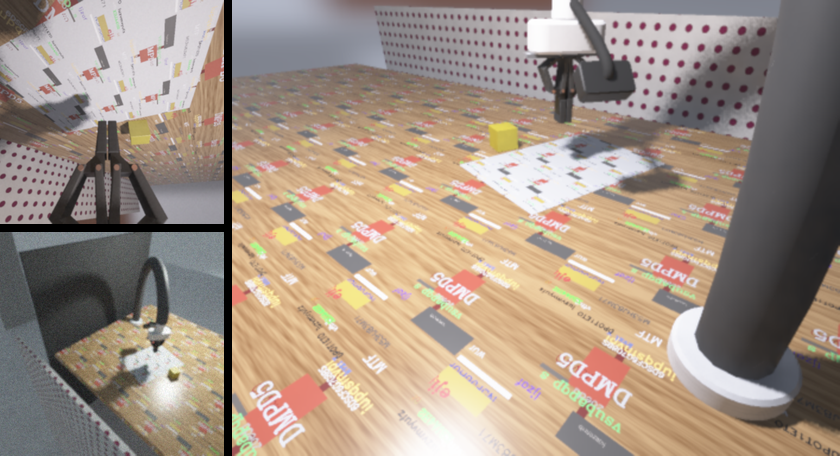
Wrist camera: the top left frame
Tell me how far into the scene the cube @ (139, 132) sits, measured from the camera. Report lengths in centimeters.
I'd say 23.9 centimeters.

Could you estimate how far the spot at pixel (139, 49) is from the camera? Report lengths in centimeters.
It's 14.1 centimeters away.

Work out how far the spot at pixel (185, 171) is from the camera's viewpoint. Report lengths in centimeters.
It's roughly 68.7 centimeters from the lens.

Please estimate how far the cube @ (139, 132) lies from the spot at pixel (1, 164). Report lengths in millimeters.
My estimate is 526 millimeters.

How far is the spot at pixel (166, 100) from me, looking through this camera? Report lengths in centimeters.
21.3 centimeters from the camera.

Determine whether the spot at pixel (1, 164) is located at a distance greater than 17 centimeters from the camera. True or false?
true

